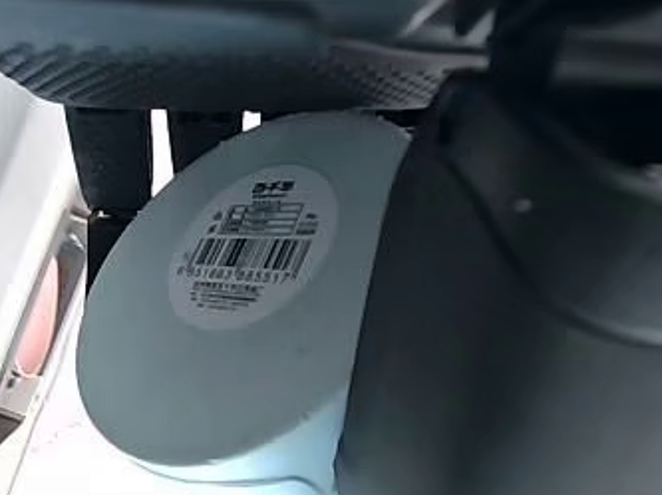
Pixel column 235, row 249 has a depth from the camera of 9.4 cm.
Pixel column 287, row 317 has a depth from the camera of 8.2 cm.
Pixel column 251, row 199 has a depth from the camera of 9.8 cm.
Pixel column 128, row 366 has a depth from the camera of 9.0 cm.
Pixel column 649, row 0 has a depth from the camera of 5.1 cm.
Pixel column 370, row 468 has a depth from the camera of 6.4 cm.
